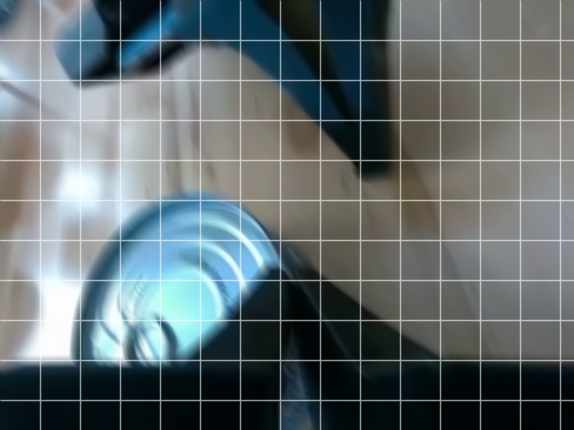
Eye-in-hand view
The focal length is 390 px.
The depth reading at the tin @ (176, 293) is 5.0 inches.
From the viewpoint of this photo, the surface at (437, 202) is 5.0 inches away.
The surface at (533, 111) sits 4.9 inches from the camera.
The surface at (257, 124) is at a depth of 6.9 inches.
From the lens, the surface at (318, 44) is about 4.9 inches away.
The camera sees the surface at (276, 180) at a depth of 6.3 inches.
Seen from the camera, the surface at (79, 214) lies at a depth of 8.3 inches.
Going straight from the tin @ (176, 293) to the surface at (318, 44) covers 3.7 inches.
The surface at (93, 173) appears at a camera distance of 8.6 inches.
